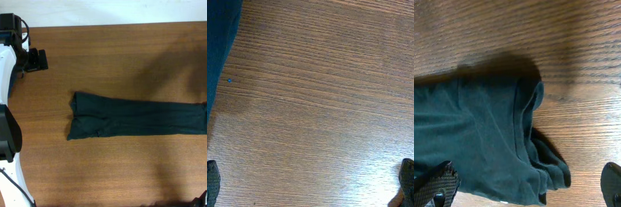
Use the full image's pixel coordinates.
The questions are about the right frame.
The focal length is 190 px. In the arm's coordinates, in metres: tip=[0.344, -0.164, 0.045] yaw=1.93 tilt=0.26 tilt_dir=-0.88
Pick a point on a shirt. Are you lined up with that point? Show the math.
Shirt: at (461, 132)
Where the gripper would land: (546, 115)
Error right in the picture ≈ -0.076 m
Error up in the picture ≈ -0.029 m
Picture right, in the arm's axes = (cos(yaw), sin(yaw)) = (cos(1.93), sin(1.93)) = (-0.352, 0.936)
Picture up, in the arm's axes = (-sin(yaw), cos(yaw)) = (-0.936, -0.352)
Move = error right × picture right + error up × picture up = -0.076 × (-0.352, 0.936) + (-0.029) × (-0.936, -0.352) = (0.054, -0.061) m
New position = tip + move = (0.344, -0.164) + (0.054, -0.061) = (0.398, -0.225) m
Distance to move = √(0.054² + (-0.061)²) = 0.081 m
Lined up (within 0.02 m)? 0.081 ≥ 0.02, so no
